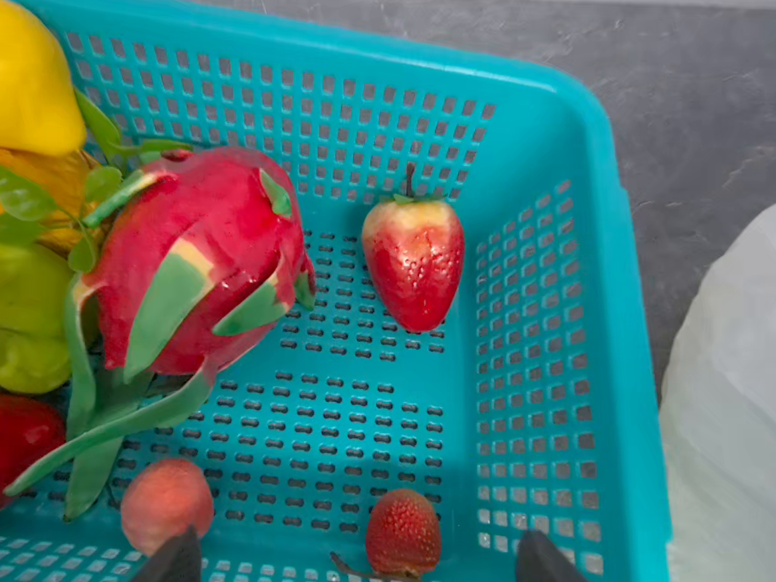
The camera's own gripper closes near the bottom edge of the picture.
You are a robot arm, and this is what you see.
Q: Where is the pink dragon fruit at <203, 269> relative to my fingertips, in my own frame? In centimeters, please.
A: Left 5.6 cm, up 1.9 cm and forward 10.8 cm
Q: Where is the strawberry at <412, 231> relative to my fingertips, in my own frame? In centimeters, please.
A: Right 4.0 cm, up 1.1 cm and forward 17.9 cm
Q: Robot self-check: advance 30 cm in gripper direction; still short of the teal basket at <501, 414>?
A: No
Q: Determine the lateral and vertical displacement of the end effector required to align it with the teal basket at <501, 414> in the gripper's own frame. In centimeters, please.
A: Right 8.4 cm and down 6.7 cm
